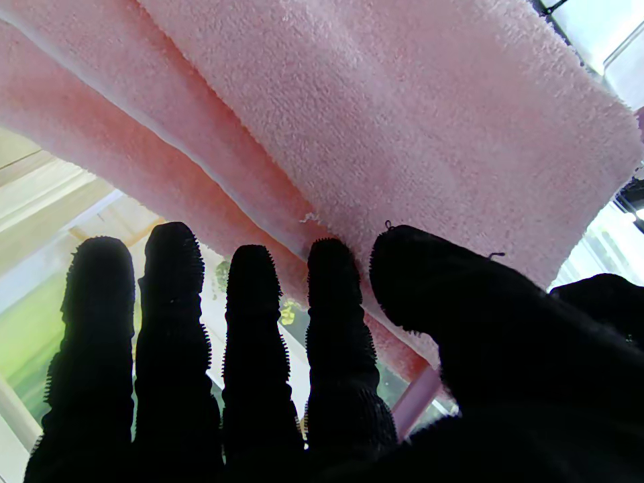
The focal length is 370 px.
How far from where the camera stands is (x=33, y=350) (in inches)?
17.70

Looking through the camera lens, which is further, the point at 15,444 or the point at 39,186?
the point at 15,444

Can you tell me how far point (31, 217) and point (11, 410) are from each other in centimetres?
20.4

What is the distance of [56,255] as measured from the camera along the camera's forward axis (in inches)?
19.47

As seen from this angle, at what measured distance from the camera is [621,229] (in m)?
0.93

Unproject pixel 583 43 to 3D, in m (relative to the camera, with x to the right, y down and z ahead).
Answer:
(0.849, -0.650, 1.314)

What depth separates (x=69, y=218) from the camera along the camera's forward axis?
0.45 meters

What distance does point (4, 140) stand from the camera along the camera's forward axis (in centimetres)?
24.9

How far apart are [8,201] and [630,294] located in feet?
1.50

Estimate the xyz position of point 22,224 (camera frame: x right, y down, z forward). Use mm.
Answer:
(-323, -19, 356)

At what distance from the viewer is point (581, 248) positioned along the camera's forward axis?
0.89m

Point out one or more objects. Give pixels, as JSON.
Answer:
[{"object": "folded towel", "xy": [368, 114]}]

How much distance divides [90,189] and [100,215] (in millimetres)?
129

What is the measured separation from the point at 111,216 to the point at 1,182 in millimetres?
272

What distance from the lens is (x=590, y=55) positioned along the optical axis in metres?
1.32

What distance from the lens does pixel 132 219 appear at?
1.811 ft
